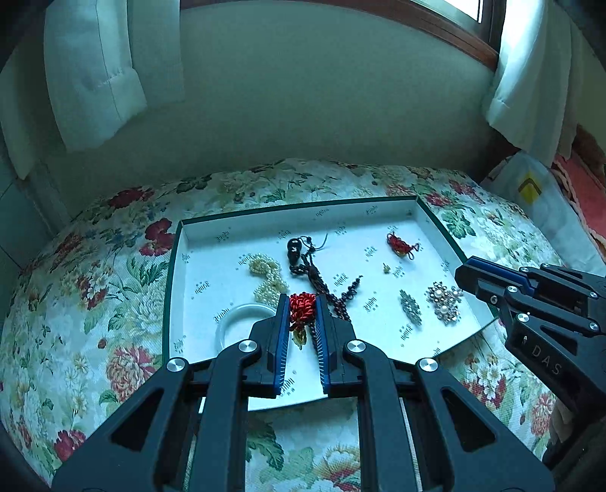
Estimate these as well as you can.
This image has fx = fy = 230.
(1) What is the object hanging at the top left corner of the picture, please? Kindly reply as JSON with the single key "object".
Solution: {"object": "white curtain"}
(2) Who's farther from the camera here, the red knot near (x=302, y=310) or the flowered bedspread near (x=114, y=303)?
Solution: the flowered bedspread
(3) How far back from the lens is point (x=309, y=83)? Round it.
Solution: 38cm
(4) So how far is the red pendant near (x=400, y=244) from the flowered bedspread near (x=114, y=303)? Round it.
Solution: 36cm
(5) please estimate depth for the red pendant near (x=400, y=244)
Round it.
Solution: 27cm
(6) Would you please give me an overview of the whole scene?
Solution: A dark two-jawed gripper is holding a shiny red ornament above a shallow white box with a dark green rim. Several pieces of jewellery lie in the box, including strings of beads and sparkly brooch-like pieces. The box rests on patterned fabric, with a plain wall, curtains and part of a window behind it.
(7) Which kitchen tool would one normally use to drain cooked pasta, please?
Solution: A colander
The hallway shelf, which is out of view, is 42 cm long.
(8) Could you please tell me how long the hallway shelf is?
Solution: 42 cm
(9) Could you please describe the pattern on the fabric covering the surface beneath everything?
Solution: It has a floral print with red, pink and cream blooms and green leaves on a pale background.
